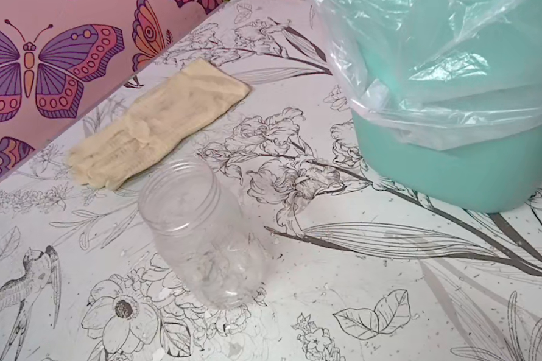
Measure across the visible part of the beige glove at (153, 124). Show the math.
Real span ≈ 24.4 cm
Endpoints: (77, 181), (224, 73)
Span in the image = √((224 − 77)² + (181 − 73)²) = 182 px
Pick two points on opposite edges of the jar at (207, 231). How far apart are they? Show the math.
Real span ≈ 6.7 cm
Endpoints: (164, 259), (241, 211)
Span in the image = √((241 − 164)² + (259 − 211)²) = 91 px
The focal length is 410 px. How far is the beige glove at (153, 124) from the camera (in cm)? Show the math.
Distance from the camera = focal length × real span ÷ span in the image = 410 × 24.4 ÷ 182 = 55.0 cm
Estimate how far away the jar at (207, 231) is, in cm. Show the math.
Distance from the camera = focal length × real span ÷ span in the image = 410 × 6.7 ÷ 91 = 30.2 cm
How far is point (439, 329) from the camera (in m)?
0.332
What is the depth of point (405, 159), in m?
0.376
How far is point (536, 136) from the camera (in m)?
0.305
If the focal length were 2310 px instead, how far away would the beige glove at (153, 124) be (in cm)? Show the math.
Distance from the camera = focal length × real span ÷ span in the image = 2310 × 24.4 ÷ 182 = 309.7 cm
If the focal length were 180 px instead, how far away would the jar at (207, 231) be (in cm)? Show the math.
Distance from the camera = focal length × real span ÷ span in the image = 180 × 6.7 ÷ 91 = 13.3 cm
